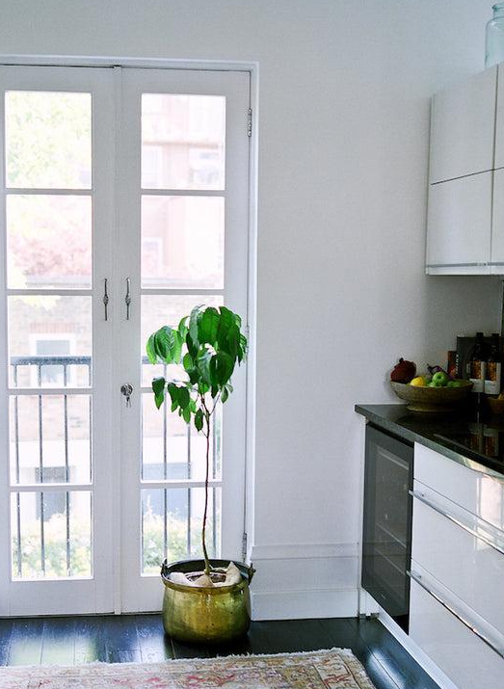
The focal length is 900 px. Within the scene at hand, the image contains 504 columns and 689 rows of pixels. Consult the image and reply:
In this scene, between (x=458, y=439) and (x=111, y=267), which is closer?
(x=458, y=439)

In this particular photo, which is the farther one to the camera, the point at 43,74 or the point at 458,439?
the point at 43,74

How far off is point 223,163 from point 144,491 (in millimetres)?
1410

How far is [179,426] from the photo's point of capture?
3802 mm

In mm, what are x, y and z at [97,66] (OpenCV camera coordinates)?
(-615, -1109, 3633)

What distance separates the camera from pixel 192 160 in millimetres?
3720

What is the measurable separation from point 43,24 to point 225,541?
2.22m

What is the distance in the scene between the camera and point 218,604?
3.46 meters

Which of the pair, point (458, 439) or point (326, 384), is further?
point (326, 384)

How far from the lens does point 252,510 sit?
379cm

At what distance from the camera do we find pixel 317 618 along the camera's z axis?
382cm

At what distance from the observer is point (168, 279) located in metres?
3.73

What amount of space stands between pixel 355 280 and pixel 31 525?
170cm

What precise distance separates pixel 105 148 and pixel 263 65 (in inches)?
28.0

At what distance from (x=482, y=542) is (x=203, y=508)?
1.47 metres

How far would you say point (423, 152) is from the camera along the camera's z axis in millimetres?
3785

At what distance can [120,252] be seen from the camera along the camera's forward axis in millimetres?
3689

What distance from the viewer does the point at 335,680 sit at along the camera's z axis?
3175mm

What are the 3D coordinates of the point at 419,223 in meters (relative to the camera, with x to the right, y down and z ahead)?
(0.70, -0.50, 3.81)

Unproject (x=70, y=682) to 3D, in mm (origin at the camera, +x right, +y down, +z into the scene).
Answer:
(-639, 1194, 3139)

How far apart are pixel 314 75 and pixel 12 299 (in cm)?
151
